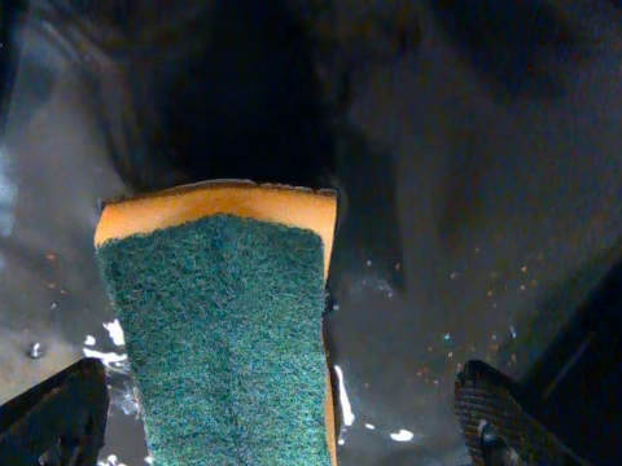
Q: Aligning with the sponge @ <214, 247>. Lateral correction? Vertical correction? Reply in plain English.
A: Translate 1.4 cm to the left and 2.9 cm up.
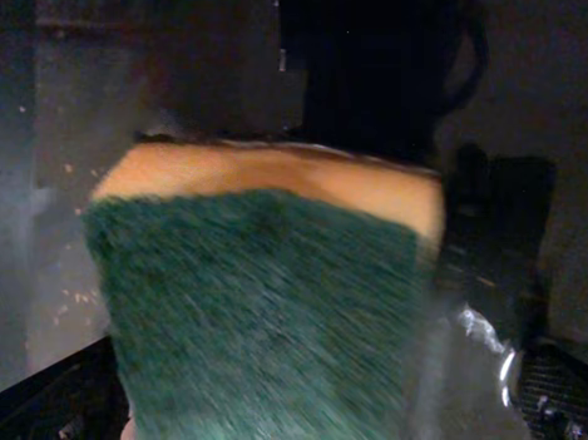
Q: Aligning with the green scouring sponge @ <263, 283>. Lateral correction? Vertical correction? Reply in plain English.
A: Translate 0.9 cm to the left and 3.2 cm up.
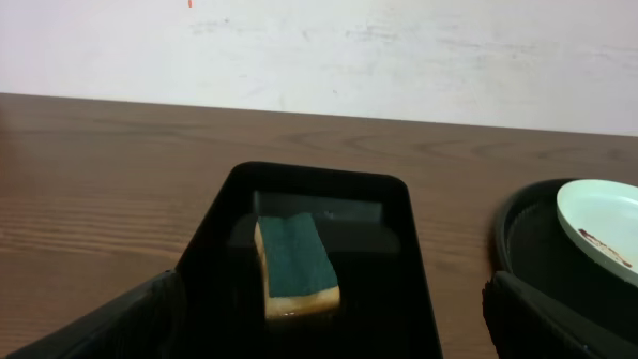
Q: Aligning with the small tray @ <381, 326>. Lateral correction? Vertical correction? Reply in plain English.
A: Translate 3.5 cm to the right and 15.6 cm down.
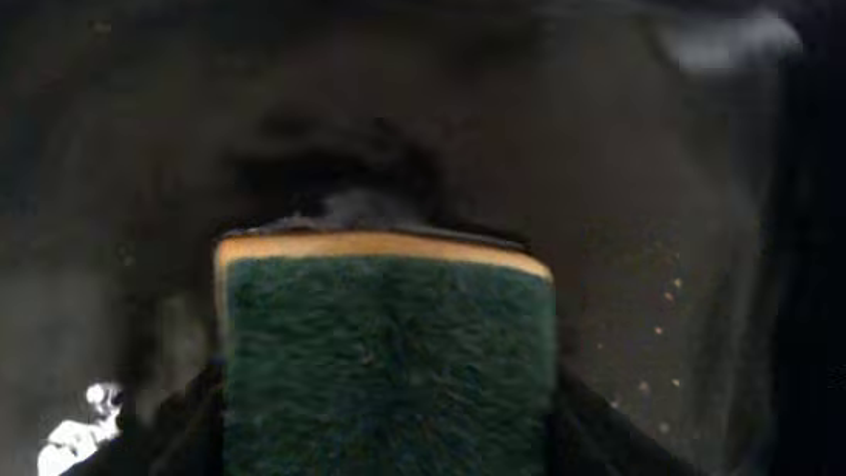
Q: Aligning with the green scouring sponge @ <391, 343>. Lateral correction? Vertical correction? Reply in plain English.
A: Translate 0.2 cm to the right and 1.5 cm up.
